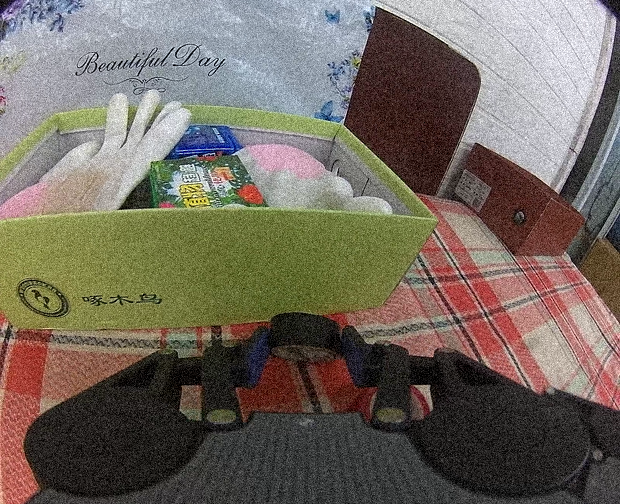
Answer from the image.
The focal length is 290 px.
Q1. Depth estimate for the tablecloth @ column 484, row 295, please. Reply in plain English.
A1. Looking through the camera, the tablecloth @ column 484, row 295 is about 0.27 meters away.

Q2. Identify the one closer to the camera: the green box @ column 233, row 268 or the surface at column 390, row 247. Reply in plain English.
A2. The green box @ column 233, row 268 and the surface at column 390, row 247 differ in depth, and the closer of them is the green box @ column 233, row 268.

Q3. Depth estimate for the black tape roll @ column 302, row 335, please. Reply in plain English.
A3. The z-distance from the camera to the black tape roll @ column 302, row 335 is 0.14 meters.

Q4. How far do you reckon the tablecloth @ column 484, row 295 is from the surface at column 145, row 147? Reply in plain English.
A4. A straight line from the tablecloth @ column 484, row 295 to the surface at column 145, row 147 would be 0.34 meters long.

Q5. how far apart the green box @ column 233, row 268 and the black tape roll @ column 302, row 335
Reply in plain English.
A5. The 3D distance between the green box @ column 233, row 268 and the black tape roll @ column 302, row 335 comes to 0.05 meters.

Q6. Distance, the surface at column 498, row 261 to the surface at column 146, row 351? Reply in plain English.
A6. distance from the surface at column 498, row 261 to the surface at column 146, row 351 is roughly 0.40 meters

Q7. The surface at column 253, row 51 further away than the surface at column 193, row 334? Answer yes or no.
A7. Yes

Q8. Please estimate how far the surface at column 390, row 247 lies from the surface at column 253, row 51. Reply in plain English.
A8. A string stretched from the surface at column 390, row 247 to the surface at column 253, row 51 would measure 0.25 meters.

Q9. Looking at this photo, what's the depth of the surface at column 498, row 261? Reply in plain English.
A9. In camera coordinates, the surface at column 498, row 261 has a depth of 0.33 meters.

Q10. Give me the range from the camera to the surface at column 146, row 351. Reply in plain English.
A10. The distance from the camera to the surface at column 146, row 351 is 0.14 meters.

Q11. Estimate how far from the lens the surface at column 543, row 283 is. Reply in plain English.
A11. Measured from the camera, the surface at column 543, row 283 is 0.34 meters away.

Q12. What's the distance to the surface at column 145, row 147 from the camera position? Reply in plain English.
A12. Looking through the camera, the surface at column 145, row 147 is about 0.16 meters away.

